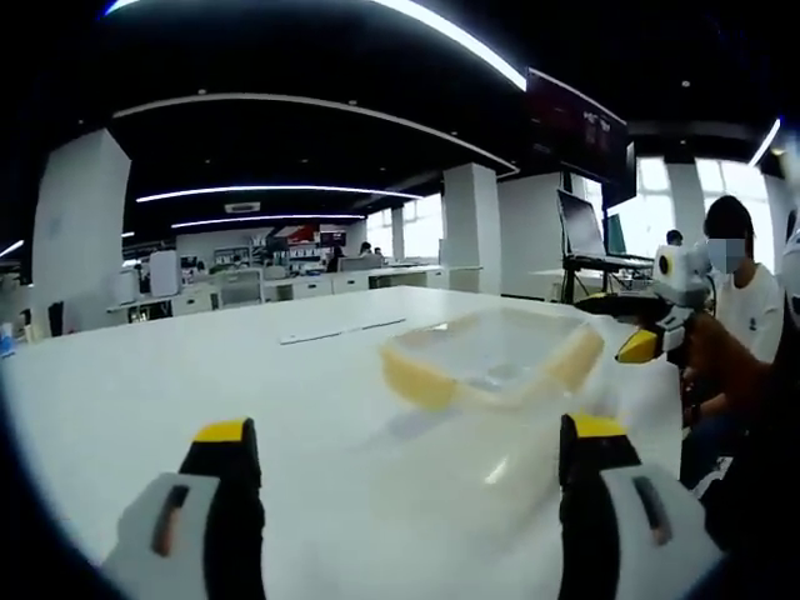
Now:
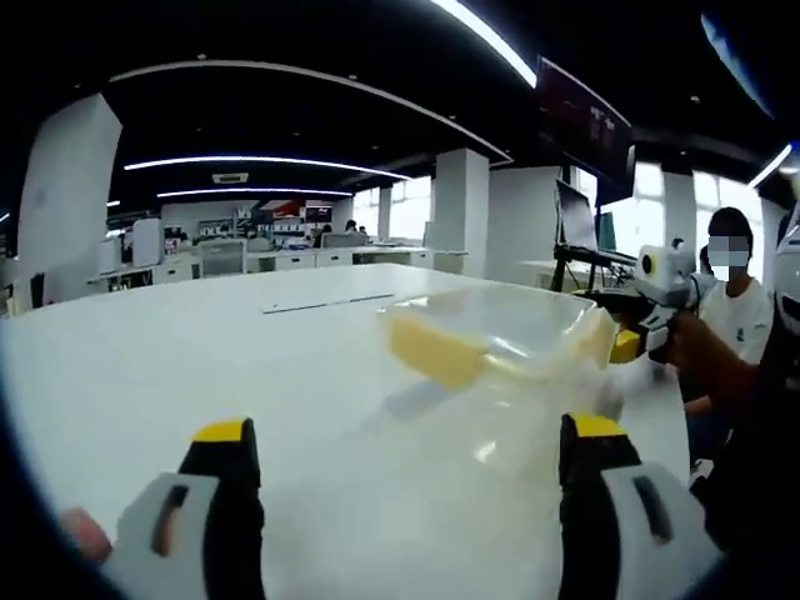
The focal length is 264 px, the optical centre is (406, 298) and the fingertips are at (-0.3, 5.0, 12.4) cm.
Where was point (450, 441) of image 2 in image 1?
[449, 460]
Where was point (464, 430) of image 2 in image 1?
[463, 449]
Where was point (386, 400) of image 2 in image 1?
[387, 422]
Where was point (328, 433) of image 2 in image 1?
[334, 452]
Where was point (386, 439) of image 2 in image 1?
[386, 459]
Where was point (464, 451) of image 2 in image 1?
[462, 469]
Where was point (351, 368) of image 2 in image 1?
[361, 394]
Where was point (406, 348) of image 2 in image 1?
[400, 378]
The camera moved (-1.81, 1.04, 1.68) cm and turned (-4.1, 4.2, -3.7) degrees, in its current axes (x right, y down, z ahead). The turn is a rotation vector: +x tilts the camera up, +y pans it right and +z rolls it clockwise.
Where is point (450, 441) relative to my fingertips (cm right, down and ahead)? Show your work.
In image 1: (449, 460)
Lens distortion: significant, but it mostly cancels in the depth
Without the rotation = (449, 460) rotated by (4.1, -4.2, 3.7) degrees = (419, 436)
Parallax in x = 419 - 450 = -31 px
Pixels from centre = 419 - 406 = 13 px
Depth = (focal length × move right - pixels from centre × move ahead) / parallax = (264 × (-1.81) - 13 × 1.68) / (-31) = (-477.84 - 21.84) / (-31) = -499.68 / (-31) = 16.1 cm
Right of the camera ≈ 3.0 cm
Down from the camera ≈ 9.9 cm
From the fingertips = (right, down, depth) - fingertips = (3.0, 9.9, 16.1) - (-0.3, 5.0, 12.4) = (3.3, 4.9, 3.7) cm
If I closed now, would that point be between the fingertips? no
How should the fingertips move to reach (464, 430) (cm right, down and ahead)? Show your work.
In image 1: (463, 449)
Lens distortion: significant, but it mostly cancels in the depth
Without the rotation = (463, 449) rotated by (4.1, -4.2, 3.7) degrees = (433, 426)
Parallax in x = 433 - 464 = -31 px
Pixels from centre = 433 - 406 = 27 px
Depth = (focal length × move right - pixels from centre × move ahead) / parallax = (264 × (-1.81) - 27 × 1.68) / (-31) = (-477.84 - 45.36) / (-31) = -523.2 / (-31) = 16.9 cm
Right of the camera ≈ 4.1 cm
Down from the camera ≈ 9.4 cm
From the fingertips = (right, down, depth) - fingertips = (4.1, 9.4, 16.9) - (-0.3, 5.0, 12.4) = (4.4, 4.4, 4.5) cm
If I closed now, would that point be between the fingertips? no
